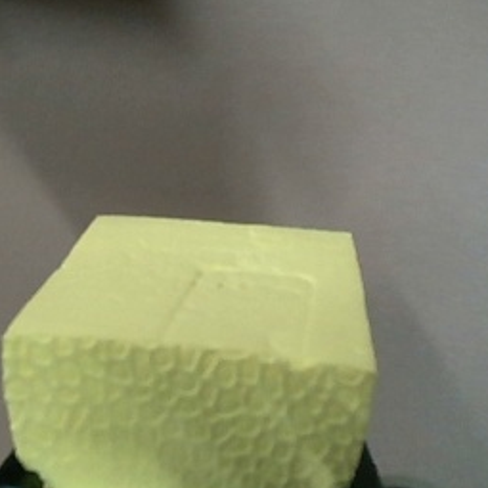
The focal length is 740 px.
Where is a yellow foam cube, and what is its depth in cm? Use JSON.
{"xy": [188, 364], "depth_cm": 11.4}
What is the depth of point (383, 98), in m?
0.23
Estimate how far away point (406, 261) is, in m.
0.24
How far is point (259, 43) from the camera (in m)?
0.23
